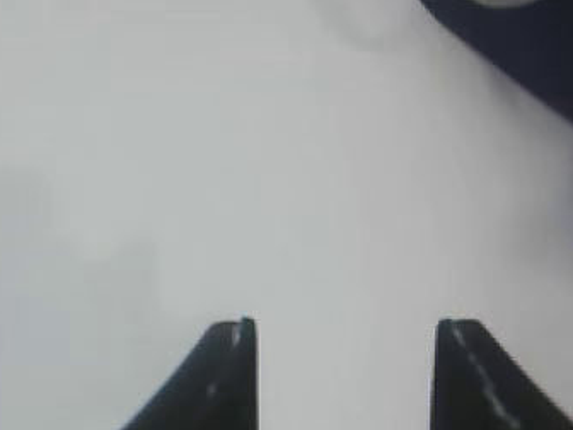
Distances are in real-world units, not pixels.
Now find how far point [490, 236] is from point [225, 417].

approx 11.8 in

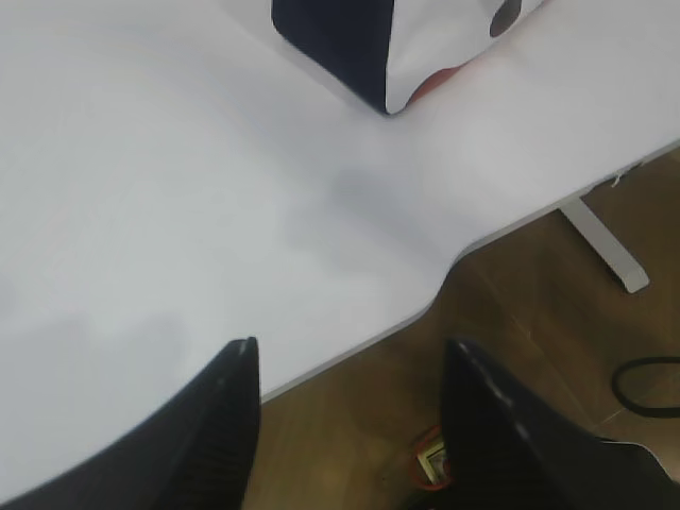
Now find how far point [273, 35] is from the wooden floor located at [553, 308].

approx 37.5 in

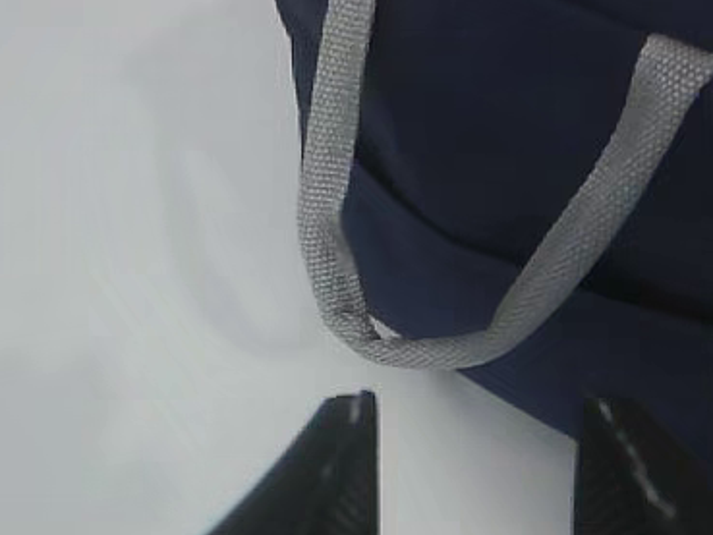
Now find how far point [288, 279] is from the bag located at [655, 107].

approx 9.7 in

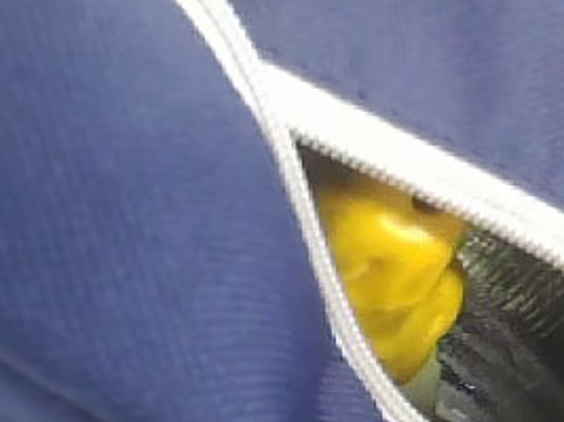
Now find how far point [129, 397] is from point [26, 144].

approx 0.9 in

